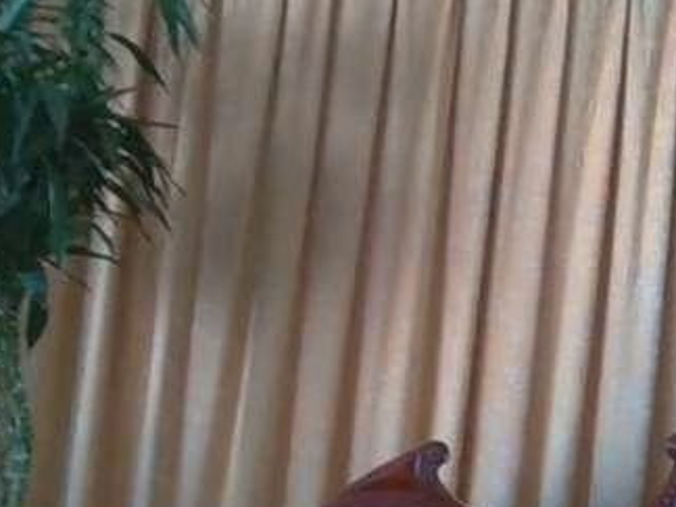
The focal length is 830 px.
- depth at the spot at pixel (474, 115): 248 cm
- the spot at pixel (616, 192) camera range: 238 cm
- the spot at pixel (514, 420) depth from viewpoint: 232 cm
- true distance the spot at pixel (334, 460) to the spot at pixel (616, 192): 115 cm
